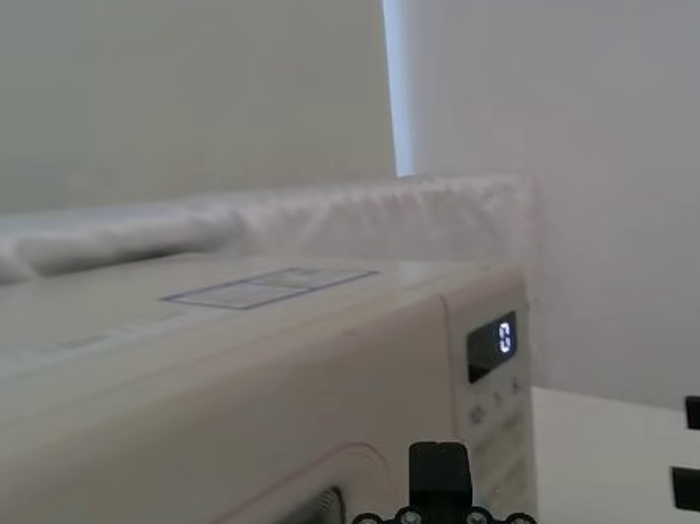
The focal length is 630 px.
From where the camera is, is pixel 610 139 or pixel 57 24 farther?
pixel 610 139

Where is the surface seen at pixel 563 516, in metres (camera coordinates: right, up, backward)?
(0.184, -0.220, -0.534)

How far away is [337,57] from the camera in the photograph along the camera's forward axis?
0.857 meters

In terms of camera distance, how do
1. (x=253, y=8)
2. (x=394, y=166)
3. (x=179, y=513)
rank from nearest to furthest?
(x=179, y=513), (x=253, y=8), (x=394, y=166)

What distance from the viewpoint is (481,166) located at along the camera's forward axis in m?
0.916

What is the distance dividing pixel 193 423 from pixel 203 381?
0.040ft

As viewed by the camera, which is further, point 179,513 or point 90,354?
point 90,354

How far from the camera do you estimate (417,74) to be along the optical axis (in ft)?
3.100

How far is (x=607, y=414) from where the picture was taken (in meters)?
0.750

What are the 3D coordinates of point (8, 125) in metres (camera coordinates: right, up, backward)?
(-0.287, 0.116, -0.546)

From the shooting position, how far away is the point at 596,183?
2.686ft

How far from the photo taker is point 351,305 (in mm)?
248

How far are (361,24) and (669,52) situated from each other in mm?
418

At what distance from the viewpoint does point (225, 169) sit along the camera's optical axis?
0.722 meters

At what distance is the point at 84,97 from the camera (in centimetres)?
59.5

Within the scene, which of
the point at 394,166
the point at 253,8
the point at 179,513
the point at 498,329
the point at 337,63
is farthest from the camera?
the point at 394,166

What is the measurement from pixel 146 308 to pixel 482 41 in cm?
73.7

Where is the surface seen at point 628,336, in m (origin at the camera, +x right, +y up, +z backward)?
(0.380, -0.103, -0.833)

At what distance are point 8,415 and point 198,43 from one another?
60.5cm

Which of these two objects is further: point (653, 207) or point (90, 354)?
point (653, 207)

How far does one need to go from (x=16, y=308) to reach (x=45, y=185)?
29.0 centimetres

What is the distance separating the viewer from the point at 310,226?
605mm

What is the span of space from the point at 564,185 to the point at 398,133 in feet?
0.889
